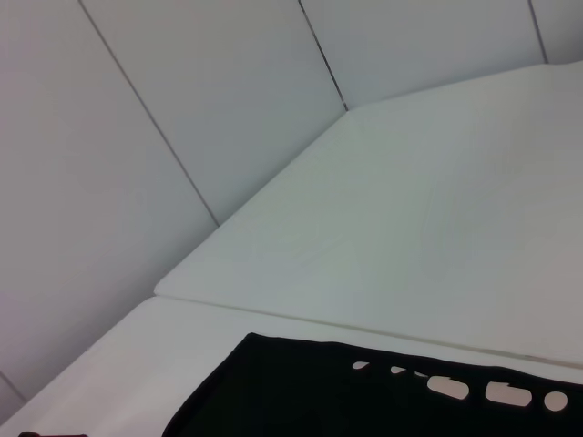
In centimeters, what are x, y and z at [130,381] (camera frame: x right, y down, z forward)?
(-19.1, 18.6, 64.0)

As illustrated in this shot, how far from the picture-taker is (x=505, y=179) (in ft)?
2.049

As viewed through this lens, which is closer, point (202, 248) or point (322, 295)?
point (322, 295)

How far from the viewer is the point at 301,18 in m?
1.034

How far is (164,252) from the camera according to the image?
896 millimetres

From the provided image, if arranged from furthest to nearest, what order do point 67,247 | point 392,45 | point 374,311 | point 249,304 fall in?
point 392,45
point 67,247
point 249,304
point 374,311

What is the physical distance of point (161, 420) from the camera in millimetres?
548

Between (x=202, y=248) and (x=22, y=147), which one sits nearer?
(x=22, y=147)

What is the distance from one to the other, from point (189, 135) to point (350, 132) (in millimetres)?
295

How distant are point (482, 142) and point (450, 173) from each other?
0.072m

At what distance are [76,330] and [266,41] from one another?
0.578 meters

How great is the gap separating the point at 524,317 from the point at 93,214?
2.025ft

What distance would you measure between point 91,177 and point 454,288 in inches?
21.79

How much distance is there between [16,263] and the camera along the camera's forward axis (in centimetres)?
76.0

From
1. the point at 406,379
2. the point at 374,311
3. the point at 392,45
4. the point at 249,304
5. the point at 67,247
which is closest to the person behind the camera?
the point at 406,379

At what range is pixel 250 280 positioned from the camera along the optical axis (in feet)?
2.334

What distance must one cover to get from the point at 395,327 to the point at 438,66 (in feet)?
1.978

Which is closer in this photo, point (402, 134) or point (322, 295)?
point (322, 295)

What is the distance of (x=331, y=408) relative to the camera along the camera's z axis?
1.465 ft

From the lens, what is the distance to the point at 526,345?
1.353ft

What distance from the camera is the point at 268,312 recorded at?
2.044 feet

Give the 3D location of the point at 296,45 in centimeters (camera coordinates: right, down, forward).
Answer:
(-0.1, -32.7, 103.2)

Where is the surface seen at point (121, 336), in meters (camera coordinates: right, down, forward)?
(-0.238, 0.158, 0.754)
